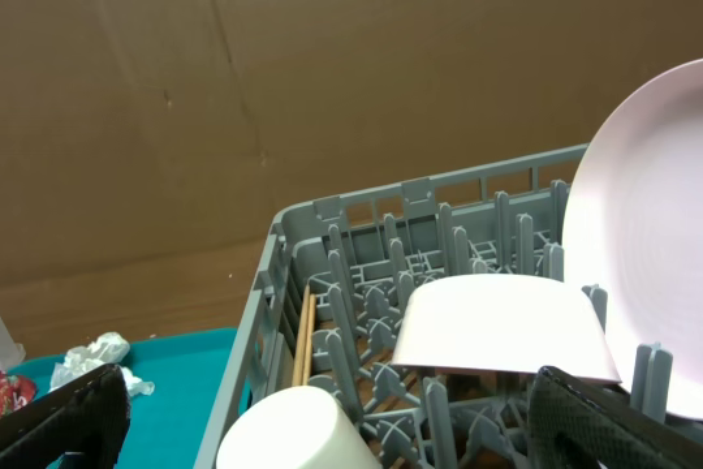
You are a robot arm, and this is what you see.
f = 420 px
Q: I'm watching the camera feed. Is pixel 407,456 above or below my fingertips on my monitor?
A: Pixel 407,456 appears below the fingertips in the picture.
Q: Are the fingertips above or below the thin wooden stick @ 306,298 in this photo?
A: The fingertips appear below the thin wooden stick @ 306,298 in the photo.
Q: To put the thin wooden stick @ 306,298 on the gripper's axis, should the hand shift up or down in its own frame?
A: The gripper should go down.
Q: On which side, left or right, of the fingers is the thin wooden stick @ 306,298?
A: The answer is left.
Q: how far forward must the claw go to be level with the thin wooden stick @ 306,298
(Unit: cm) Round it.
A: Approximately 29 cm.
